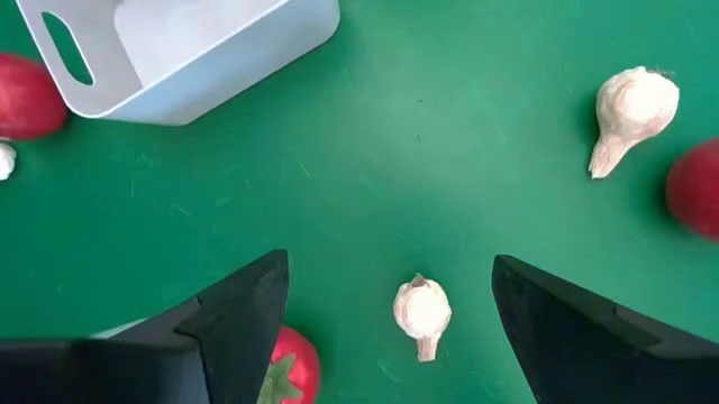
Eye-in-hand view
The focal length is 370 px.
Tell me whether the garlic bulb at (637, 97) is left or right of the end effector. right
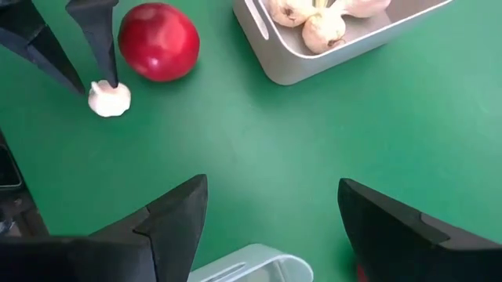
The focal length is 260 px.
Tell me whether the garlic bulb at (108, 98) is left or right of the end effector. left
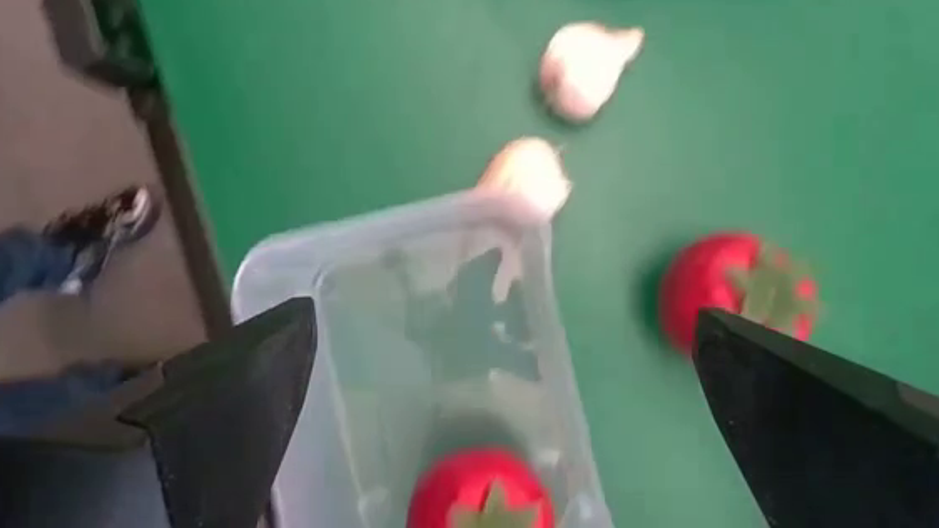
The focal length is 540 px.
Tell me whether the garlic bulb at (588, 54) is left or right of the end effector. right
